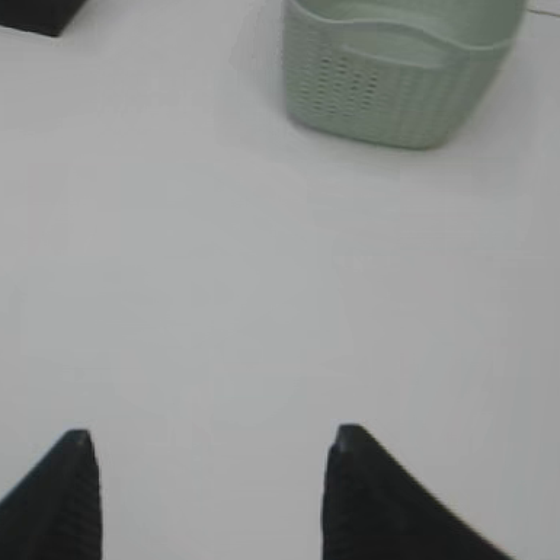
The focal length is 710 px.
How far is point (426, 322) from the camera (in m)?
0.417
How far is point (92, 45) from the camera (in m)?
0.554
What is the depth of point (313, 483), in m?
0.355
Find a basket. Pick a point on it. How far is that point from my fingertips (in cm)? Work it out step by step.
Where the fingertips would meet: at (210, 448), depth ≈ 12.1 cm
Basket: at (403, 58), depth ≈ 45.0 cm
Ahead = object depth − fingertip depth = 45.0 − 12.1 = 32.9 cm
Right of the fingertips ≈ 11.8 cm
Down from the fingertips ≈ -17.6 cm
Straight-line distance = √(ahead² + right² + down²) = √(32.9² + 11.8² + (-17.6)²) = 39.1 cm
